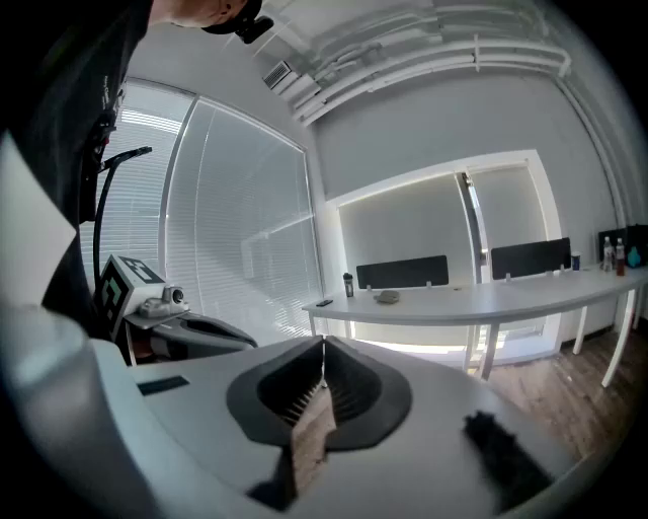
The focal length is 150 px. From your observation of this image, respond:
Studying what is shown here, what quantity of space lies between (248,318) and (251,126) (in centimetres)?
160.7

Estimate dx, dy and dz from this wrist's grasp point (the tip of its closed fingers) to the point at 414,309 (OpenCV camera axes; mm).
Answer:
(505, 240, 655)

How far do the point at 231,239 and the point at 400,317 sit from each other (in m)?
1.11

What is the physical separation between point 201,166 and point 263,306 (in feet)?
3.41

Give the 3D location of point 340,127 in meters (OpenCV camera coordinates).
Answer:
(0.194, -1.700, 1.631)

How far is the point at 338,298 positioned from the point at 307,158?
5.130 feet

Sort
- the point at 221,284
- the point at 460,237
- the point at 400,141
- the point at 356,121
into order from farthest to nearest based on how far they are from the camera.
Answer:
the point at 356,121
the point at 400,141
the point at 460,237
the point at 221,284

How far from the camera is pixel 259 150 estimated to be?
110.5 centimetres

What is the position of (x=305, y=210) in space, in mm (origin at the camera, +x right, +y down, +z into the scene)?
(-204, -469, 1469)

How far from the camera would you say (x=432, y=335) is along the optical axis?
1.24 meters

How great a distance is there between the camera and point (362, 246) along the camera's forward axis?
1.66m

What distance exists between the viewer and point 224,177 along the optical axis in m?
0.87

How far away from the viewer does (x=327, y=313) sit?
3.382 ft

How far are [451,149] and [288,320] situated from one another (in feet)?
6.76

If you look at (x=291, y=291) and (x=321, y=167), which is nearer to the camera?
(x=291, y=291)

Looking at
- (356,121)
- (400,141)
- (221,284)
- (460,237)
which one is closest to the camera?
(221,284)

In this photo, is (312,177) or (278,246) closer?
(278,246)

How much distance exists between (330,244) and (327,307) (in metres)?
0.76

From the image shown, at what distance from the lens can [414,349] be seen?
1.31m

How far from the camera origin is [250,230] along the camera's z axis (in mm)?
998

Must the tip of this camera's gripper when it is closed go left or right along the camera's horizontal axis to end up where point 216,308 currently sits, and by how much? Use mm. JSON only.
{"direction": "left", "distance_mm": 632}

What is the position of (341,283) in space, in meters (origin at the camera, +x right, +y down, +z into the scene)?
(0.182, 0.296, 1.724)

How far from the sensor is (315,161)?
169.1 centimetres

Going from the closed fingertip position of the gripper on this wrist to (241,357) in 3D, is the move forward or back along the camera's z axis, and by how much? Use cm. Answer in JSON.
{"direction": "back", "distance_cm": 4.0}

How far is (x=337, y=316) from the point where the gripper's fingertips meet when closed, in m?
0.94

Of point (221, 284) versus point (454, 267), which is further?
point (454, 267)

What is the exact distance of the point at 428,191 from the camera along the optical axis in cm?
125.0
